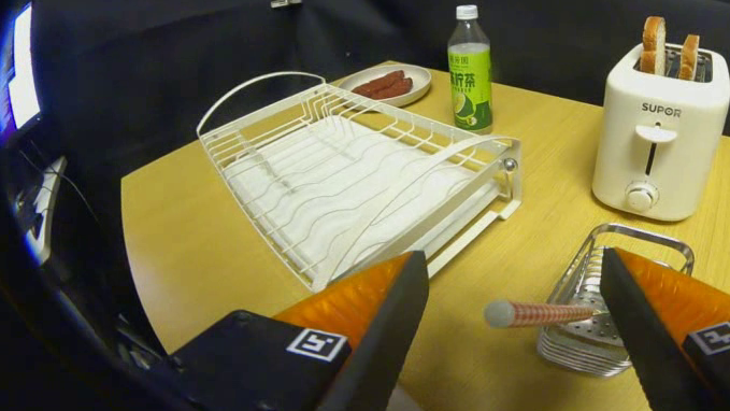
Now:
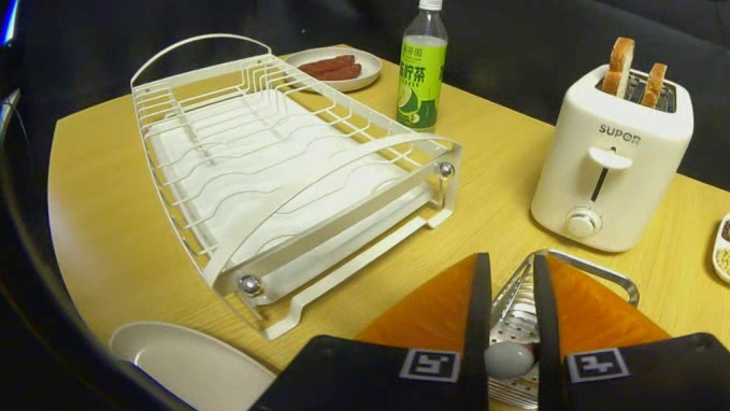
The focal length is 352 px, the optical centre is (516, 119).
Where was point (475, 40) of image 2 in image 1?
[515, 39]
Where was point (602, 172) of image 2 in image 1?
[652, 147]
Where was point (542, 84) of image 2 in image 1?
[585, 71]
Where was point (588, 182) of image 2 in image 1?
[640, 157]
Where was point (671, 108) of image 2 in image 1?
[708, 76]
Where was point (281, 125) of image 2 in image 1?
[350, 147]
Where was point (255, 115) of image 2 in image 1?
[323, 142]
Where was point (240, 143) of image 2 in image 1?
[313, 167]
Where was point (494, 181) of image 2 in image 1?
[554, 168]
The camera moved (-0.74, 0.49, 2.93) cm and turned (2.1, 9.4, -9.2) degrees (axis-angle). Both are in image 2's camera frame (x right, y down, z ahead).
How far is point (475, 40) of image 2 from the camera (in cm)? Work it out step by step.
In image 1: (515, 39)
Lens distortion: too large to triangulate
Estimated depth ≈ 68.3 cm
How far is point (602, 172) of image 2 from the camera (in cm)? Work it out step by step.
In image 1: (652, 147)
Lens distortion: too large to triangulate
Estimated depth ≈ 29.9 cm
